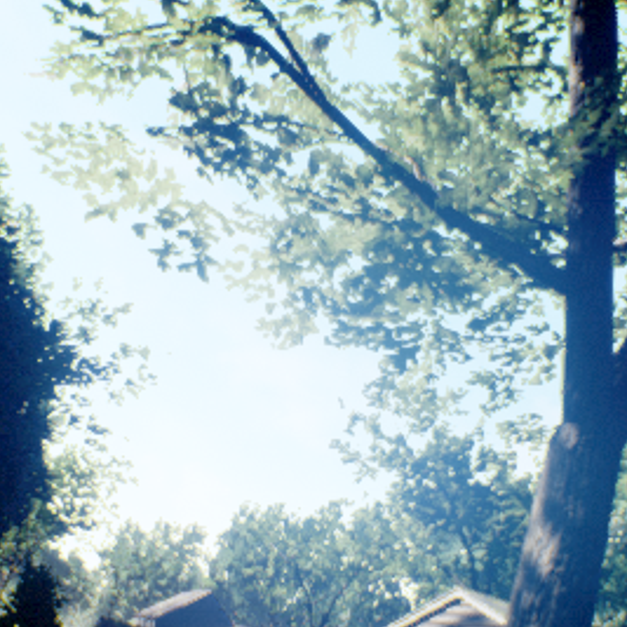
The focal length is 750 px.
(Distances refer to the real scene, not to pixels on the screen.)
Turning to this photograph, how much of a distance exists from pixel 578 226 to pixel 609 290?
0.45 metres

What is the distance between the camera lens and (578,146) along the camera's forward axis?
5.01 m

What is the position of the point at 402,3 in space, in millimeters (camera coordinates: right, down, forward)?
(499, -1721, 4388)

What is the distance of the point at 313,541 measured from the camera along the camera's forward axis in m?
69.9

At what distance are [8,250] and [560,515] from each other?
5121cm

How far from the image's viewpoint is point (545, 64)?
8.29m

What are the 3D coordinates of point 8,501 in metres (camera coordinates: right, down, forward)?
(-28.07, 17.40, 67.28)

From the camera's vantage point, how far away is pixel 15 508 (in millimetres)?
69977

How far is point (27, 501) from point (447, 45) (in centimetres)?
7493

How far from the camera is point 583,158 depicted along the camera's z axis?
4980 millimetres

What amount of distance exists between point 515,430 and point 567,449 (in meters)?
42.4

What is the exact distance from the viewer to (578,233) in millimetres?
4967

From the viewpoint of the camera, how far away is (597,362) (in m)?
4.87

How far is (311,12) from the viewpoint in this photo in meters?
3.94

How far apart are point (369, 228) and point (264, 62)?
5.02 ft

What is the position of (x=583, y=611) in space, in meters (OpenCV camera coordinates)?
(1.59, 1.76, 4.32)

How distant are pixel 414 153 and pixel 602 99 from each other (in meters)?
1.21

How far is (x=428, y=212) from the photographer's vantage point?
18.3ft
